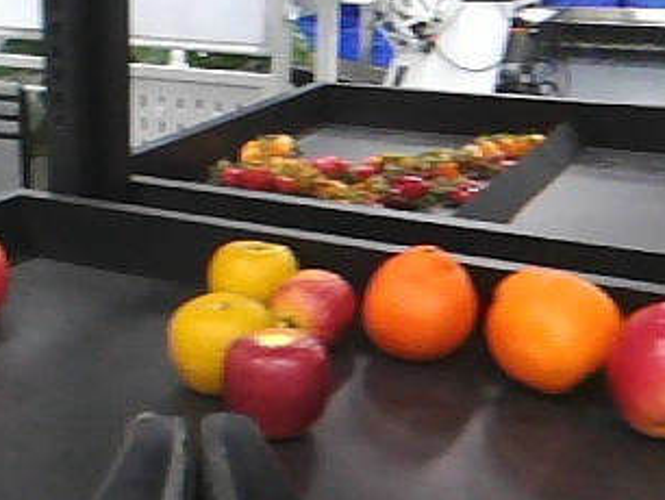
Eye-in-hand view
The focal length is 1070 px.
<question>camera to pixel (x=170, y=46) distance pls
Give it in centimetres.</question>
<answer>187.7 centimetres</answer>
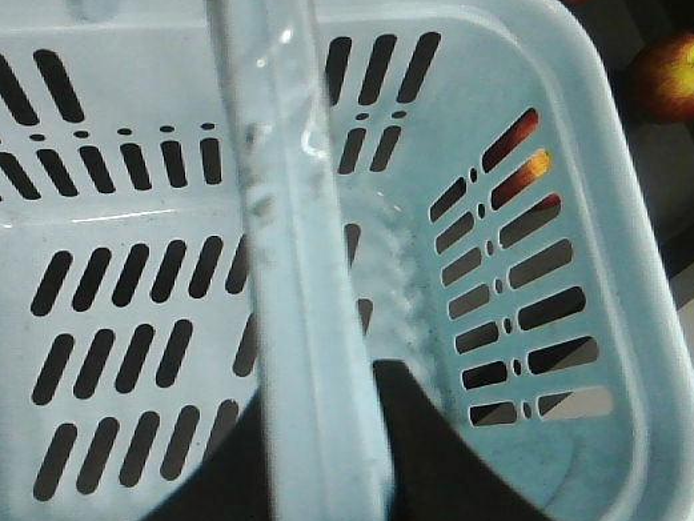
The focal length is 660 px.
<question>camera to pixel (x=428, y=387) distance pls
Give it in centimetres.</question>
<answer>32.5 centimetres</answer>
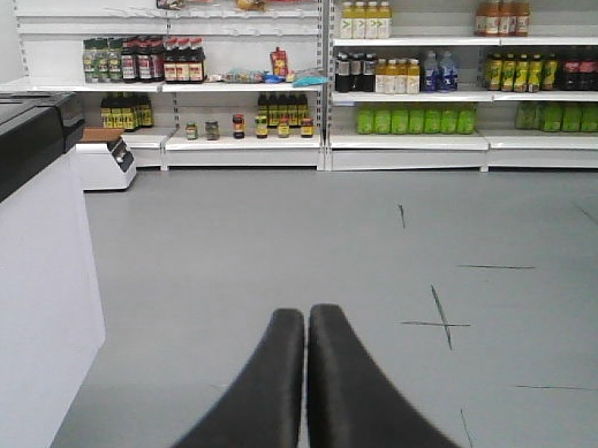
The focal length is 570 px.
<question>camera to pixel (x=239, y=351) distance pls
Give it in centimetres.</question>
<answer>170.4 centimetres</answer>
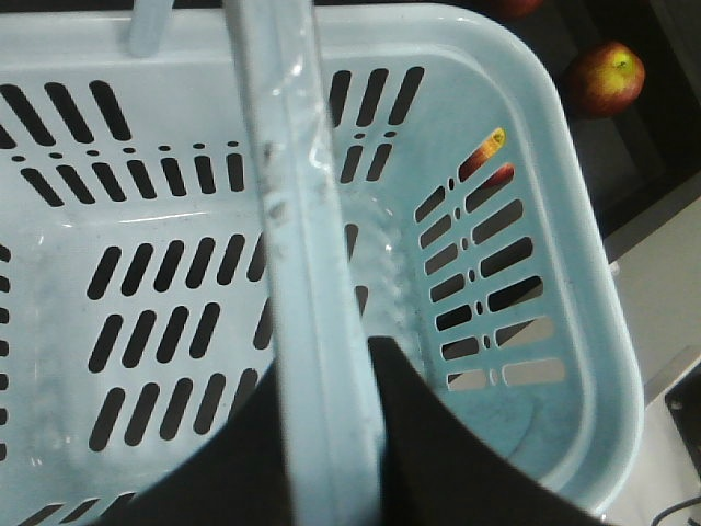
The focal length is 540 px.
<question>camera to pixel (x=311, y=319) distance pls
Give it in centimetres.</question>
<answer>7.6 centimetres</answer>
